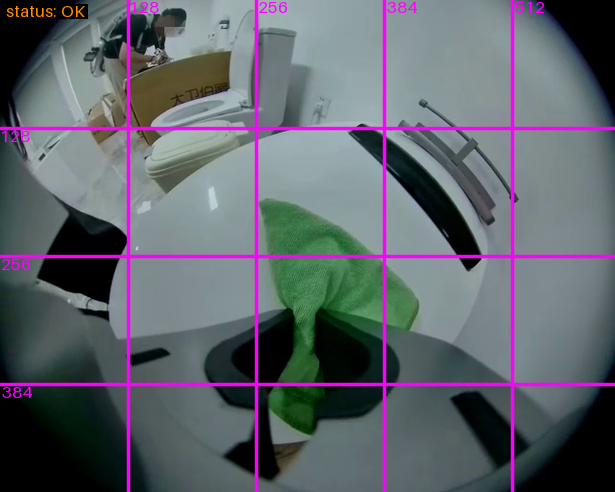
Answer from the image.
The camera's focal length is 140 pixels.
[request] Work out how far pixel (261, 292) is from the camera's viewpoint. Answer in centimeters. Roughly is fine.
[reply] 12 centimetres
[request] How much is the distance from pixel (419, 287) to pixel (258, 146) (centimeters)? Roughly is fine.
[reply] 28 centimetres
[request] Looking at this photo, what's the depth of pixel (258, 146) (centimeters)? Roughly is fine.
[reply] 19 centimetres
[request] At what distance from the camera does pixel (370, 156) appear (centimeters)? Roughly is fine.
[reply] 20 centimetres
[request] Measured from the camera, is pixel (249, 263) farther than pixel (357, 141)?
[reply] no
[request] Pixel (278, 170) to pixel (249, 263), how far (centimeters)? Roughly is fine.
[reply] 12 centimetres
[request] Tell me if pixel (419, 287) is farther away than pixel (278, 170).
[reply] no
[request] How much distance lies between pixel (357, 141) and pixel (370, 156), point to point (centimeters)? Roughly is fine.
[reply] 4 centimetres
